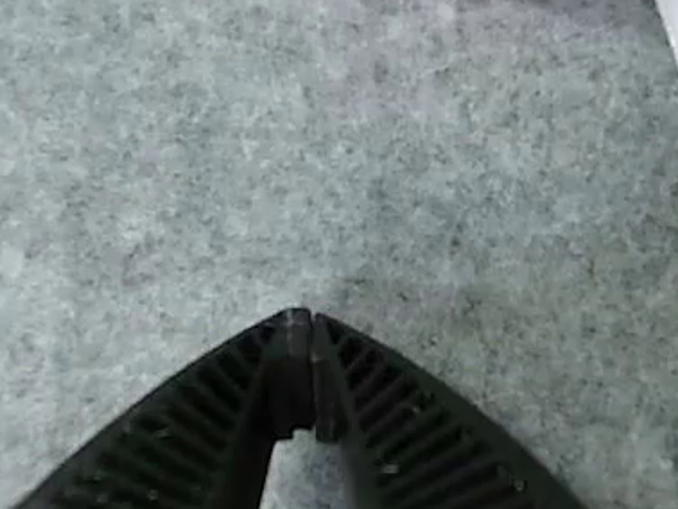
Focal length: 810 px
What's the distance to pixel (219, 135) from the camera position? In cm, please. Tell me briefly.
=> The camera is separated from pixel (219, 135) by 15.2 cm.
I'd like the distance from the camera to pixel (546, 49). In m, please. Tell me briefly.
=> In this image, the depth of pixel (546, 49) is roughly 0.146 m.
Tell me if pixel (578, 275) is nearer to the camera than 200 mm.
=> yep
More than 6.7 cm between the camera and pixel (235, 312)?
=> yep
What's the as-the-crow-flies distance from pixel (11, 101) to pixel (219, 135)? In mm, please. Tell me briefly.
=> The vector from pixel (11, 101) to pixel (219, 135) has a length of 41 mm.
